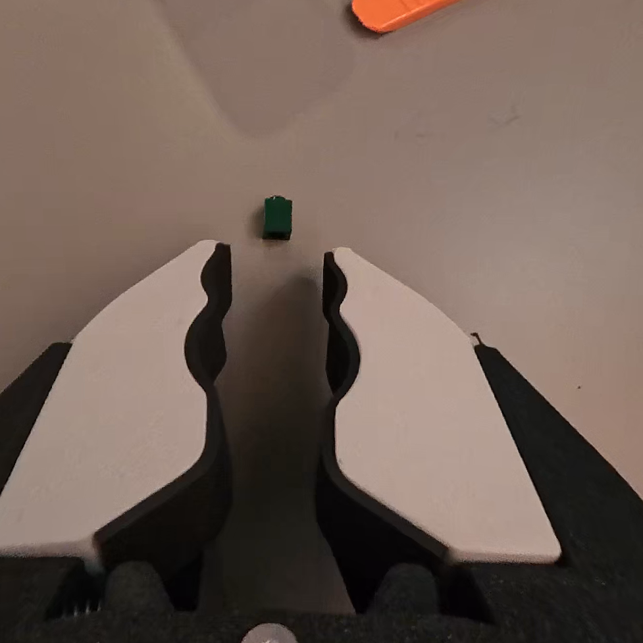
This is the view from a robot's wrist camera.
whats closer to the camera the spot at pixel (216, 548) or the spot at pixel (235, 87) The spot at pixel (216, 548) sits closer.
How far is the spot at pixel (555, 178) from where the picture was taken? That's 17.3 centimetres.
From where this photo was taken, how far away is the spot at pixel (106, 4)? About 16.1 centimetres.
